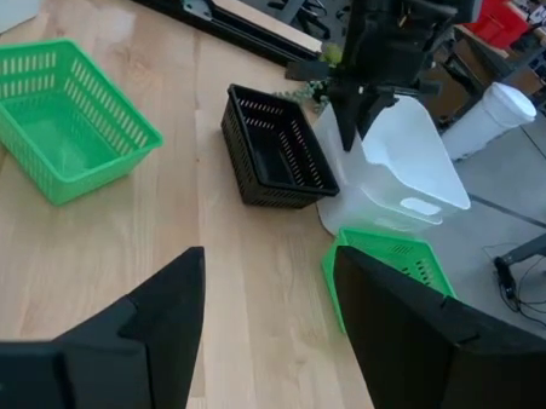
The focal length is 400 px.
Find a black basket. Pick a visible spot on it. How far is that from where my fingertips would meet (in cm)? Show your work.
Where the fingertips would meet: pixel (269, 262), depth ≈ 10.9 cm
Black basket: pixel (287, 166), depth ≈ 51.1 cm
Forward = object depth − fingertip depth = 51.1 − 10.9 = 40.2 cm
Right of the fingertips ≈ 6.3 cm
Down from the fingertips ≈ -5.6 cm
Distance = √(forward² + right² + down²) = √(40.2² + 6.3² + (-5.6)²) = 41.1 cm
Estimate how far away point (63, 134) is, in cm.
38.0
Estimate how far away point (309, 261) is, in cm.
43.8
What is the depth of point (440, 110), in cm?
335.3
